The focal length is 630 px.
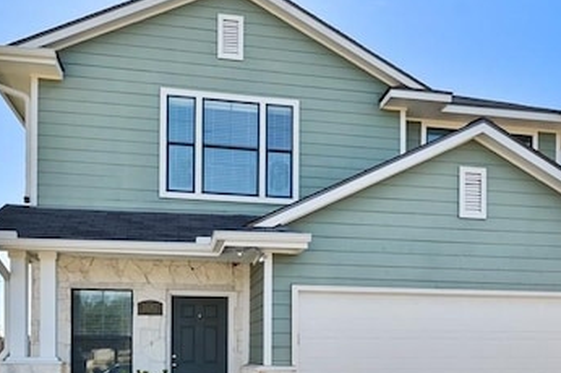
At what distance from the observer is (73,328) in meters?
9.60

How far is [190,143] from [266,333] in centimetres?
361

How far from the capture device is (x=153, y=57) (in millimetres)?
10500

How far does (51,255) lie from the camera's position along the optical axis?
29.4 feet

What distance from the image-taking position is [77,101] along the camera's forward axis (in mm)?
10165

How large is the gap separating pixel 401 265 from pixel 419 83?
12.5ft

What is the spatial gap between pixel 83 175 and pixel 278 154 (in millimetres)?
3075

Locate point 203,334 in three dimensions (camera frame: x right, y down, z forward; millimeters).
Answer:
(-1234, 2383, 10037)

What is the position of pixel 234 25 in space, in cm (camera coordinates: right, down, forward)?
(-75, -264, 1081)

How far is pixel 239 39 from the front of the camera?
10776 millimetres

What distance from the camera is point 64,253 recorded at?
9.13 metres

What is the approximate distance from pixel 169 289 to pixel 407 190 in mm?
4027

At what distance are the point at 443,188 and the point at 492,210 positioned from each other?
0.81m

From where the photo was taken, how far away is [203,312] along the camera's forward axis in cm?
1008

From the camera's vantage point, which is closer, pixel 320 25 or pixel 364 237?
pixel 364 237

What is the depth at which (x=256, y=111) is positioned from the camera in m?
10.6

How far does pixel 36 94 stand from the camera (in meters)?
10.1

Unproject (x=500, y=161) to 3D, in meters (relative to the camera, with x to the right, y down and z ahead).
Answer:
(3.19, -0.36, 9.11)

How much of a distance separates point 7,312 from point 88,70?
153 inches

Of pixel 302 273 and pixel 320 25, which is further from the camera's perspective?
pixel 320 25

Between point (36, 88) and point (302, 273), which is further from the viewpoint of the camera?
point (36, 88)
